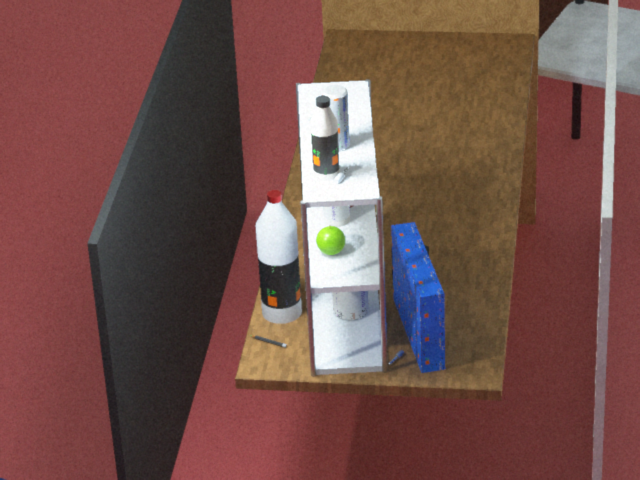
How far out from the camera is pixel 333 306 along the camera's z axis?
4602mm

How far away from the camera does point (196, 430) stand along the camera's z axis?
208.71 inches

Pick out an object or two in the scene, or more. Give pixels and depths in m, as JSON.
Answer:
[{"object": "box", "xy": [418, 297], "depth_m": 4.358}]

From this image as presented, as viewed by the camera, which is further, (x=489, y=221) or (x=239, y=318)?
(x=239, y=318)

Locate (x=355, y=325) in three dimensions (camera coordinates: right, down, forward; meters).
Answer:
(0.077, 0.186, 4.578)

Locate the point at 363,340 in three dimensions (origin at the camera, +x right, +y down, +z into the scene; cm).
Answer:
(9.4, 21.6, 453.2)

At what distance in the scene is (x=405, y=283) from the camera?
449.2 centimetres

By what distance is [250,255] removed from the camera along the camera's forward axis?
19.475 ft

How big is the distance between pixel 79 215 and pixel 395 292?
1.750 metres

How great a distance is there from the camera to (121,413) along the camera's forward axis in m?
4.584

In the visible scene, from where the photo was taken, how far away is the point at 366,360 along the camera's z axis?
14.676 ft

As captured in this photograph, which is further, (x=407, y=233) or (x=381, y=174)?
(x=381, y=174)

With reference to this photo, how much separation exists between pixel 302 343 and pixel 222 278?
4.041ft

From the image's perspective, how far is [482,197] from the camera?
5.004 meters

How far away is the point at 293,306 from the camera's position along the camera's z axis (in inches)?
181.39

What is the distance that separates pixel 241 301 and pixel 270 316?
1.140 meters

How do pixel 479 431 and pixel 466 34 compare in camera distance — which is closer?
pixel 479 431

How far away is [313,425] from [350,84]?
42.10 inches
